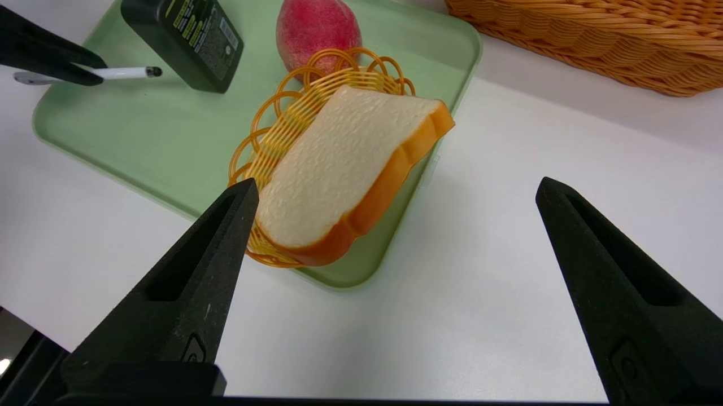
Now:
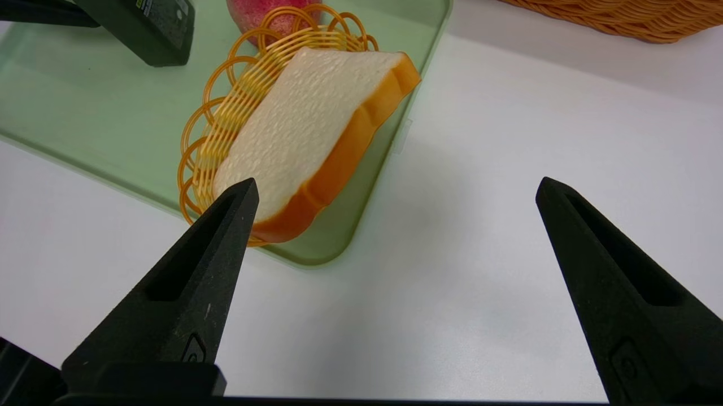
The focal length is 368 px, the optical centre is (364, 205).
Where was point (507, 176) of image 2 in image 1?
[528, 213]
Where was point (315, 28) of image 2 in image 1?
[355, 68]
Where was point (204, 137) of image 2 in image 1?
[250, 163]
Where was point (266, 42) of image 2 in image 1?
[311, 78]
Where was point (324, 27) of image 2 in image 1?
[364, 68]
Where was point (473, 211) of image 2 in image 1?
[495, 245]
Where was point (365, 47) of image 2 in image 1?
[401, 88]
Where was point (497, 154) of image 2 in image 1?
[519, 192]
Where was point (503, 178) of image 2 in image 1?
[524, 215]
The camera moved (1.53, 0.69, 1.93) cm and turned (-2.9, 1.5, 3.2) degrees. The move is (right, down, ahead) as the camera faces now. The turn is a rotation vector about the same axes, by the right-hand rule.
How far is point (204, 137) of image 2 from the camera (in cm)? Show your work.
In image 1: (250, 163)
Lens distortion: small
Without the rotation = (250, 163) rotated by (2.9, -1.5, -3.2) degrees = (236, 150)
Shift in x = 236 − 204 = 32 px
Pixels from centre = 236 − 364 = -128 px
Depth = (focal length × move right − pixels from centre × move ahead) / shift = (368 × 1.53 − (-128) × 1.93) / 32 = (563.04 − (-247.04)) / 32 = 810.08 / 32 = 25.3 cm
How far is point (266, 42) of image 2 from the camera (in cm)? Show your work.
In image 1: (311, 78)
Lens distortion: small
Without the rotation = (311, 78) rotated by (2.9, -1.5, -3.2) degrees = (292, 60)
Shift in x = 292 − 266 = 26 px
Pixels from centre = 292 − 364 = -72 px
Depth = (focal length × move right − pixels from centre × move ahead) / shift = (368 × 1.53 − (-72) × 1.93) / 26 = (563.04 − (-138.96)) / 26 = 702 / 26 = 27.0 cm
